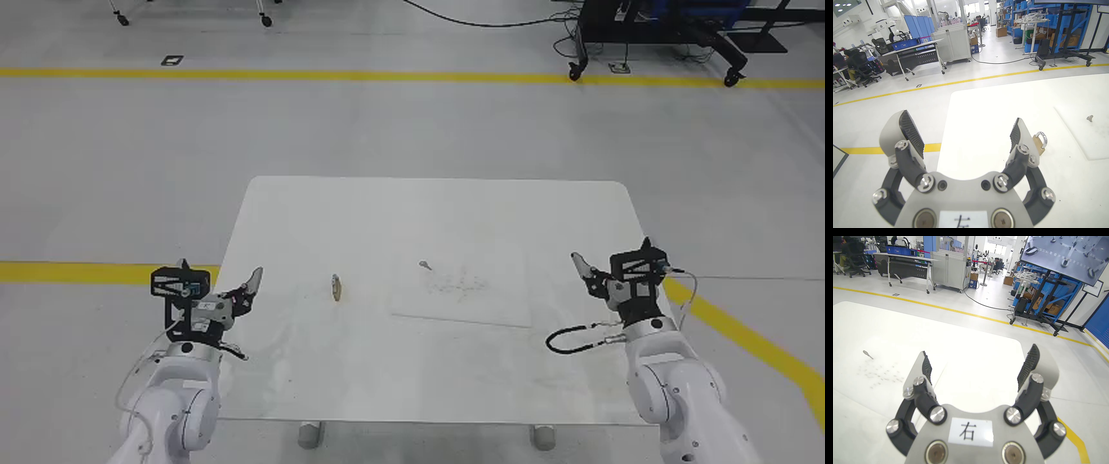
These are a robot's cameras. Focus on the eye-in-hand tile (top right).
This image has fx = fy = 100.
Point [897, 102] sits two hundred six centimetres from the camera.
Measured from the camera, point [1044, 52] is one hundred ninety-five centimetres away.
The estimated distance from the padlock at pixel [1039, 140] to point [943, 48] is three hundred thirty-four centimetres.
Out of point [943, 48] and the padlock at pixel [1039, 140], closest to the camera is the padlock at pixel [1039, 140].
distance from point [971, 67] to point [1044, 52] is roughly one hundred sixty centimetres
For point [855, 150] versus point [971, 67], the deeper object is point [971, 67].
